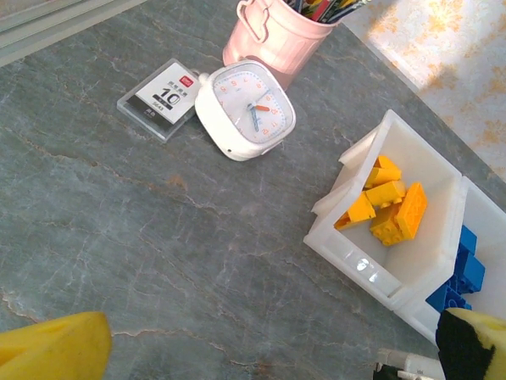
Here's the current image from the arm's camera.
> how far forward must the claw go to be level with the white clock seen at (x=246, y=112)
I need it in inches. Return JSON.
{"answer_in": 10.8}
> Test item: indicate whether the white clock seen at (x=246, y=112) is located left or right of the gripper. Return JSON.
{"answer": "left"}
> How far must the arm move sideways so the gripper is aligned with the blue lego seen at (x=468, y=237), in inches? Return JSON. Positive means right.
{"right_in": 10.0}
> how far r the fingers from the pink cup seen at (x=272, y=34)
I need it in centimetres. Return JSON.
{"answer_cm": 31.2}
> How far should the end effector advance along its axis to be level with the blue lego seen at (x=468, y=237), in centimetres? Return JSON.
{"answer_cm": 29.9}
